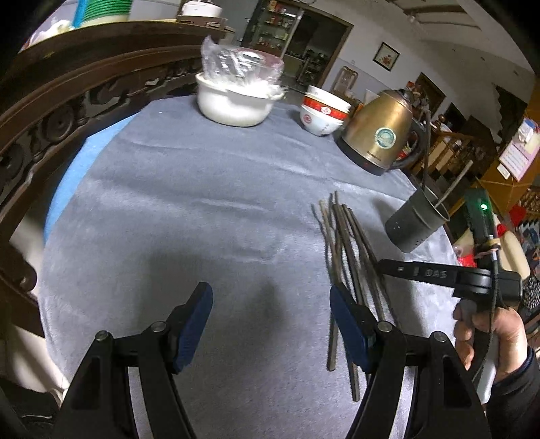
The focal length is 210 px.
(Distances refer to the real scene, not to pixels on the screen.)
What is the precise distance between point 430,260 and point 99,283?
509 millimetres

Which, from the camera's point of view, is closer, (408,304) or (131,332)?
(131,332)

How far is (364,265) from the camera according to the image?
0.25m

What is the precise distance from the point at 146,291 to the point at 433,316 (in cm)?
39.2

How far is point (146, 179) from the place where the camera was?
21.3 centimetres

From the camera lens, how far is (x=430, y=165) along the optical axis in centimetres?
236.4

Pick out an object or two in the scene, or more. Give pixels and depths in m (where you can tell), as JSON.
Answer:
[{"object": "gold kettle", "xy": [381, 132], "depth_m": 0.379}, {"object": "grey tablecloth", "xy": [189, 189], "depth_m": 0.228}, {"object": "plastic bag", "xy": [233, 65], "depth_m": 0.260}, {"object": "carved dark wooden rail", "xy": [67, 111]}, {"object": "dark grey utensil cup", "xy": [416, 223], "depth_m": 0.263}]

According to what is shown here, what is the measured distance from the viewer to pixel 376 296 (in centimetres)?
22.2

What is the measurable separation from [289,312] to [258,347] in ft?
0.15

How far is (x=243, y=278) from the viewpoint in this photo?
186 mm

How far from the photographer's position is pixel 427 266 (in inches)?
5.72

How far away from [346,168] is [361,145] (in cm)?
8.6

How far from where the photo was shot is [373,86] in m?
3.25

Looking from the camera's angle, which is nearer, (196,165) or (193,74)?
(196,165)

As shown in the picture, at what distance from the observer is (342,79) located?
323.5 centimetres

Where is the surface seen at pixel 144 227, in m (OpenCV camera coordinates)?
(-0.123, -0.004, 0.178)

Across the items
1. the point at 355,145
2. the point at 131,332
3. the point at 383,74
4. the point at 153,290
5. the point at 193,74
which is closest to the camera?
the point at 131,332

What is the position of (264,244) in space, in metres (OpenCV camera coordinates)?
(-0.005, 0.014, 0.217)
